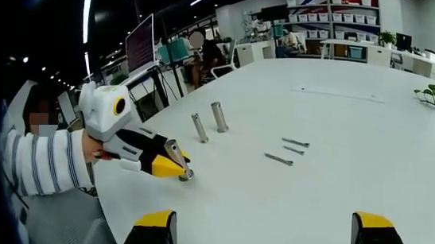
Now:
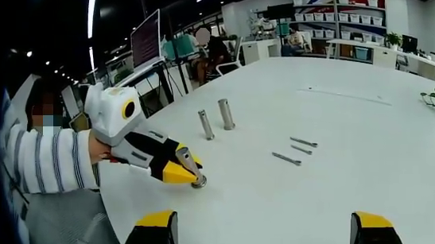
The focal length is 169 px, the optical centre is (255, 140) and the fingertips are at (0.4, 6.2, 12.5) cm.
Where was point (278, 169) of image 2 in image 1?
[272, 170]
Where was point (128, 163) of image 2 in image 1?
[119, 157]
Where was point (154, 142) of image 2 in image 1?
[144, 138]
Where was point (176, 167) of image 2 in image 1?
[164, 160]
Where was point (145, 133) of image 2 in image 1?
[136, 129]
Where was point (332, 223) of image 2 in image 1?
[326, 222]
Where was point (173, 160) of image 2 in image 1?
[162, 154]
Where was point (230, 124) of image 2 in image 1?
[223, 126]
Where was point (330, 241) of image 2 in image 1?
[325, 240]
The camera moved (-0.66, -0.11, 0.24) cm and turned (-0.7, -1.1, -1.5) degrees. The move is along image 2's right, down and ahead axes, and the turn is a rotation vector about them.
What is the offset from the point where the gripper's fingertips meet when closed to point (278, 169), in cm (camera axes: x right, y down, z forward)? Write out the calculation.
Same point in image 1: (272, 170)
Lens distortion: small
Without the rotation = (272, 170) rotated by (0.7, 1.1, 1.5) degrees = (274, 168)
Shift in x = 274 - 278 = -4 px, too small to triangulate
Estimated depth ≈ 24.1 cm
Right of the camera = (x - centre x) × depth / focal length = (278 - 255) × 24.1 / 169 = 3.3 cm
Down from the camera = (y - centre y) × depth / focal length = (169 - 140) × 24.1 / 169 = 4.1 cm
From the fingertips = (right, down, depth) - fingertips = (3.3, 4.1, 24.1) - (0.4, 6.2, 12.5) = (2.9, -2.1, 11.6) cm
Between the fingers? no
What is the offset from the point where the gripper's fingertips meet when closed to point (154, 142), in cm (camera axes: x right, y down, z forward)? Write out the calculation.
Same point in image 1: (144, 138)
Lens distortion: too large to triangulate
Estimated depth ≈ 21.3 cm
Right of the camera ≈ -14.6 cm
Down from the camera ≈ 0.4 cm
From the fingertips = (right, down, depth) - fingertips = (-14.6, 0.4, 21.3) - (0.4, 6.2, 12.5) = (-15.0, -5.8, 8.8) cm
Between the fingers? no
